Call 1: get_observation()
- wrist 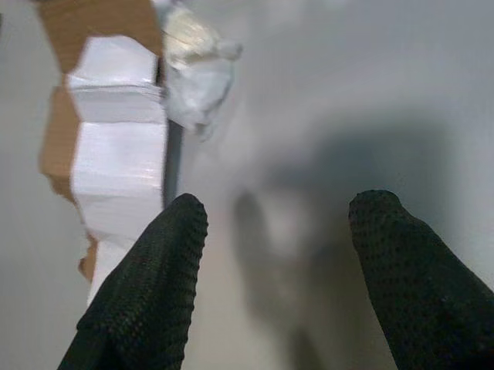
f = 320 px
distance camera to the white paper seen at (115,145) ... 18 centimeters
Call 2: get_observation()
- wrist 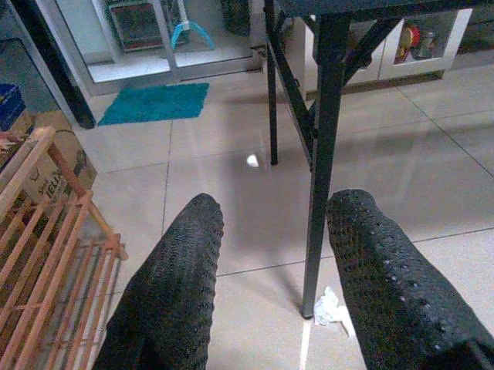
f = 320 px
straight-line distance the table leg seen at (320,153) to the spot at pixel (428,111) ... 107 centimeters
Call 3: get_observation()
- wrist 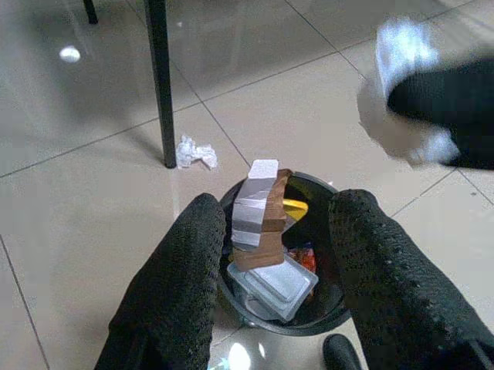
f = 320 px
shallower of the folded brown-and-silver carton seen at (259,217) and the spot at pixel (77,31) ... The folded brown-and-silver carton seen at (259,217)
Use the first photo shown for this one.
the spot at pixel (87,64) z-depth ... 17 centimeters
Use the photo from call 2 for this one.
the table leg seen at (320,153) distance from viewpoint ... 43 centimeters
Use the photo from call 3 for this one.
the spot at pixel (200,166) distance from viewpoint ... 77 centimeters
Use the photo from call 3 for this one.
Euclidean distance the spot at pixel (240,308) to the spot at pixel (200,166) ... 42 centimeters
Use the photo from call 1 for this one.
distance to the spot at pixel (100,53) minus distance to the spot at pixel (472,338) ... 12 centimeters
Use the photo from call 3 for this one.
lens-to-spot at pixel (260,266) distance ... 58 centimeters
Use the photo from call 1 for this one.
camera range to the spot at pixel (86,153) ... 18 centimeters
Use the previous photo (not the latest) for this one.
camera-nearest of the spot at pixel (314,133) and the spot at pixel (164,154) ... The spot at pixel (314,133)
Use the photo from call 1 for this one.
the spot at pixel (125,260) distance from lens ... 7 centimeters
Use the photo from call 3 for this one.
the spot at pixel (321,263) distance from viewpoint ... 60 centimeters
